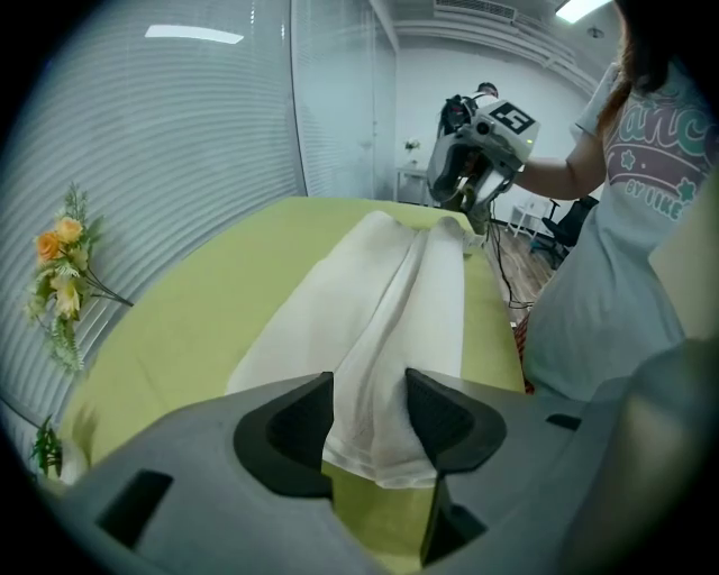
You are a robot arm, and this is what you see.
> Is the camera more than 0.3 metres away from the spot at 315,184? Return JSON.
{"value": true}
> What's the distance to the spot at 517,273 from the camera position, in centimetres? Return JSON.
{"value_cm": 148}
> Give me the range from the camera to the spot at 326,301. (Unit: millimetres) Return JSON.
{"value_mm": 180}
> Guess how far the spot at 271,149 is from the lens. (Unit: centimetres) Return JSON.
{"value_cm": 43}
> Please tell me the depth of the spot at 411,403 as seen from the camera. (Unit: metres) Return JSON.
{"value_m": 0.08}
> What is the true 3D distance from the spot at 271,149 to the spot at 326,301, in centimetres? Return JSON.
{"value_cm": 60}
